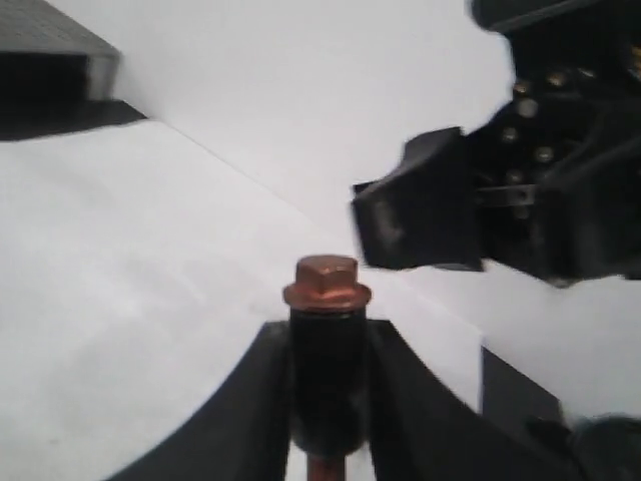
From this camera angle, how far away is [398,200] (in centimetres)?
16.2

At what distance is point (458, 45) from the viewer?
541 mm

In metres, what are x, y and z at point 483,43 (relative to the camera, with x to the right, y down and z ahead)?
(0.172, -0.186, 0.529)

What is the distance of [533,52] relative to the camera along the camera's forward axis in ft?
0.62

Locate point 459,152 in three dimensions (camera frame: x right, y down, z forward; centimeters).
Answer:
(4.5, -2.2, 16.3)

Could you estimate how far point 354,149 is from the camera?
63.3 centimetres

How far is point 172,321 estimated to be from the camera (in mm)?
451

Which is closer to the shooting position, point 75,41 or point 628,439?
point 628,439

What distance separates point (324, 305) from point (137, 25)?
0.74 m

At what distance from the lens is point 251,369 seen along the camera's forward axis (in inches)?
3.59

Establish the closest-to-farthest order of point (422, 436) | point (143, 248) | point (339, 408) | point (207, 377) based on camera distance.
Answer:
point (422, 436), point (339, 408), point (207, 377), point (143, 248)

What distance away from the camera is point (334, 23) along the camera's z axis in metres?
0.59

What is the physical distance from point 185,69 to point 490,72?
0.42 m

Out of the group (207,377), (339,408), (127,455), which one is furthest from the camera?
(207,377)

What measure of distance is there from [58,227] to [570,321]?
1.884ft

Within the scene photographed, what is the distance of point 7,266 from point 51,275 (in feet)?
0.11

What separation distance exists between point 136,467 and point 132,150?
65.0 centimetres

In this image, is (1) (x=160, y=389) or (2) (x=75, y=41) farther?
(2) (x=75, y=41)

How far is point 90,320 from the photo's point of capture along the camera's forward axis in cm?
40.8

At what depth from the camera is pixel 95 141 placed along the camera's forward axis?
634 mm

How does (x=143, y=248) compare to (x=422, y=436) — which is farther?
(x=143, y=248)

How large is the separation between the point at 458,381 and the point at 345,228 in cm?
23.8

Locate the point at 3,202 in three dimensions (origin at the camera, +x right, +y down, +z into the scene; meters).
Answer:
(-0.297, -0.015, 0.468)
